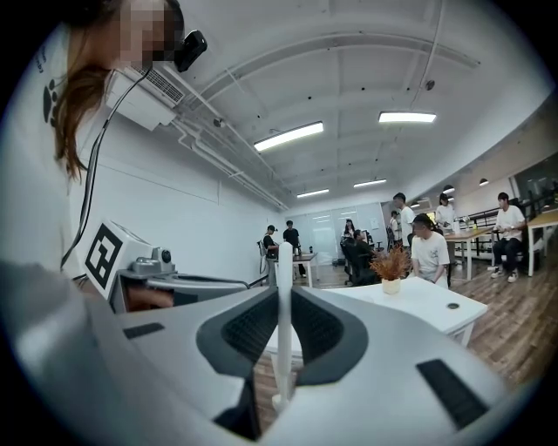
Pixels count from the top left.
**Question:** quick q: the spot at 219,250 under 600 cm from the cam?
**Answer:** Yes

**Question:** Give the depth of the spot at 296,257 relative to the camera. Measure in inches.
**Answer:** The camera is 122.6 in from the spot at 296,257.

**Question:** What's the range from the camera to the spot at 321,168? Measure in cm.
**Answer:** 458.8 cm.

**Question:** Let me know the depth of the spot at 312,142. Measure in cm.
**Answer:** 326.3 cm or so.

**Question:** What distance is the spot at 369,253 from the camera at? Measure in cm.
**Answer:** It's 201.5 cm away.

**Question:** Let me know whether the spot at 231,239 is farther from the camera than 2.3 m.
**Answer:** Yes

